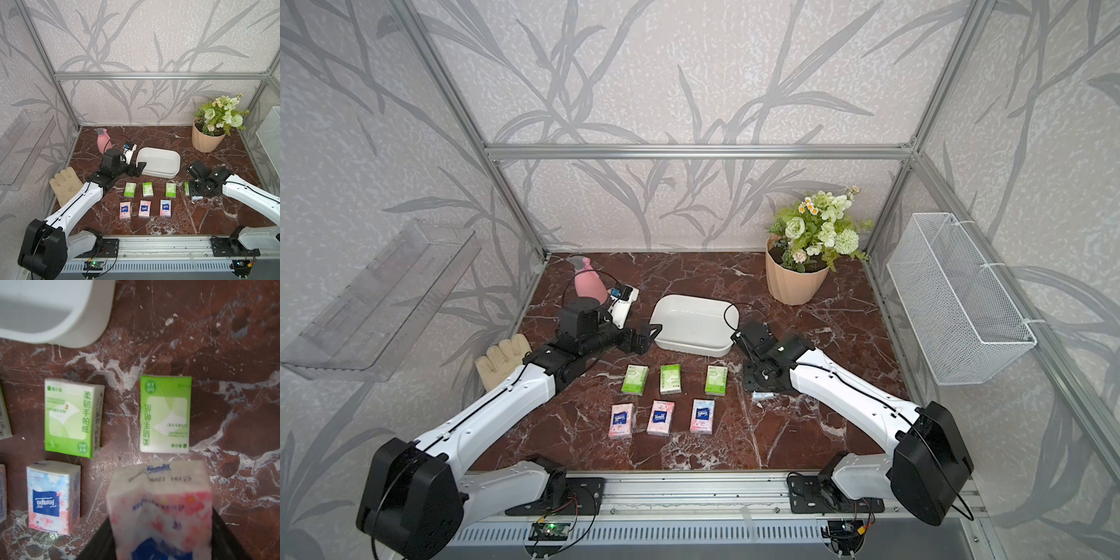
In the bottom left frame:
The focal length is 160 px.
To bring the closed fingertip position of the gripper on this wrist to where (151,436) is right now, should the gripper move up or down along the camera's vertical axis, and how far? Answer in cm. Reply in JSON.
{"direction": "up", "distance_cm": 3.5}

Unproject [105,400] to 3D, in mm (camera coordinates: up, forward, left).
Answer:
(22, 196, 40)

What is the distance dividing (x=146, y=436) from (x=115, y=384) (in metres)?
0.07

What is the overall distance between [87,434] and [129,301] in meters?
0.14

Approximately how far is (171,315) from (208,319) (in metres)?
0.04

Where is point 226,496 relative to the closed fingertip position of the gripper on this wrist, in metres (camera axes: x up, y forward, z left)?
(-0.039, 0.089, -0.094)

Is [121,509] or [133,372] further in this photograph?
[133,372]

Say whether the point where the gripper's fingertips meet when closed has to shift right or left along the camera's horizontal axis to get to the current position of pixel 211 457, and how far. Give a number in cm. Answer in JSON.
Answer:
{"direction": "right", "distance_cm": 7.2}

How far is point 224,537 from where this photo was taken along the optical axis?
0.06m

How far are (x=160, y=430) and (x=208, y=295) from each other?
0.462 ft

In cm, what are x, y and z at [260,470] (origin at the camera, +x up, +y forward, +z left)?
(-5.7, 17.0, -14.5)

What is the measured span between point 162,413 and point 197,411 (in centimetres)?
4.9

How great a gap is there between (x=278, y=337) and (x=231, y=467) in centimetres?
14.3

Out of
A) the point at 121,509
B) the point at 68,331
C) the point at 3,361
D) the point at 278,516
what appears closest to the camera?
the point at 121,509

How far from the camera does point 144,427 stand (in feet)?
0.53

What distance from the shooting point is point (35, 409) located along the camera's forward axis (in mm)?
216

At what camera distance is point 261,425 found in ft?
0.53

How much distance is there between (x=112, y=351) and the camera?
0.18m

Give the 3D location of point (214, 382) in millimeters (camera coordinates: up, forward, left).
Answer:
(39, 167, -85)

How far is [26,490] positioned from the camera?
23.7cm

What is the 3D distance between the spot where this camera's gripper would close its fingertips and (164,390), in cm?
9.6

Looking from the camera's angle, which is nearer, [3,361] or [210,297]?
[210,297]

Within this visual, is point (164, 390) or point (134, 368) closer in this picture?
point (164, 390)

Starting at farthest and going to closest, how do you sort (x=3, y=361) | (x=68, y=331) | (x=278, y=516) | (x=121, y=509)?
1. (x=3, y=361)
2. (x=278, y=516)
3. (x=68, y=331)
4. (x=121, y=509)

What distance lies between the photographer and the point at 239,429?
0.551 ft

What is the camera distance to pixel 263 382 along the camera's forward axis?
0.511ft

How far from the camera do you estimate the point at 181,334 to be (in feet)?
0.55
